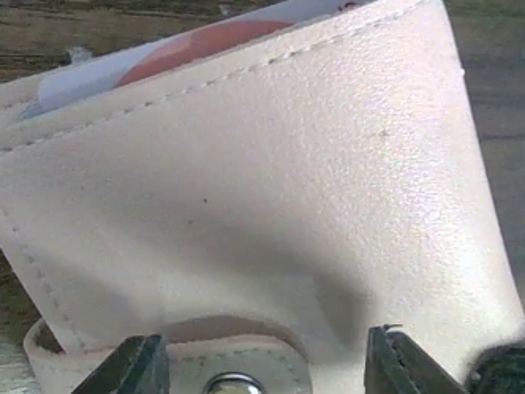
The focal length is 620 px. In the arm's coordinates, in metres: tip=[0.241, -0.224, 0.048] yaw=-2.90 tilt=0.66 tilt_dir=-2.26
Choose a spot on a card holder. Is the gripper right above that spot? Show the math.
Card holder: at (266, 200)
Where the gripper would land: (268, 372)
Offset right in the image ≈ -0.001 m
Offset up in the image ≈ 0.027 m
Image right, in the arm's axes = (cos(yaw), sin(yaw)) = (cos(-2.90), sin(-2.90)) = (-0.971, -0.239)
Image up, in the arm's axes = (-sin(yaw), cos(yaw)) = (0.239, -0.971)
Move = offset right · image right + offset up · image up = -0.001 · (-0.971, -0.239) + 0.027 · (0.239, -0.971) = (0.007, -0.026) m
Target = tip + move = (0.241, -0.224) + (0.007, -0.026) = (0.248, -0.250) m
Distance to move = √(0.007² + (-0.026)²) = 0.027 m
Lined up (within 0.02 m)? 0.027 ≥ 0.02, so no
